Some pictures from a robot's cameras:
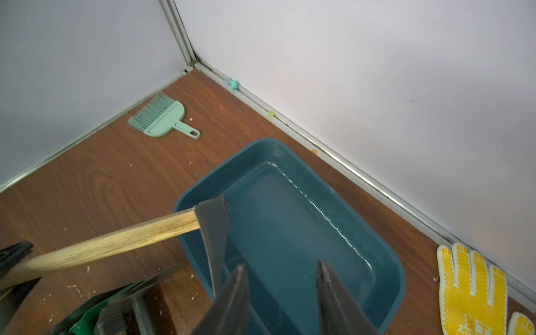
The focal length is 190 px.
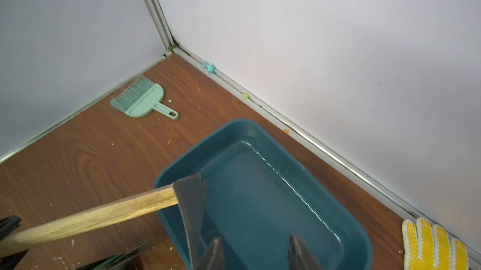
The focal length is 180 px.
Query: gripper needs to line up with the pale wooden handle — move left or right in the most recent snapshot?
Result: Left.
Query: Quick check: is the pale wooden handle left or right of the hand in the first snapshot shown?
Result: Left.
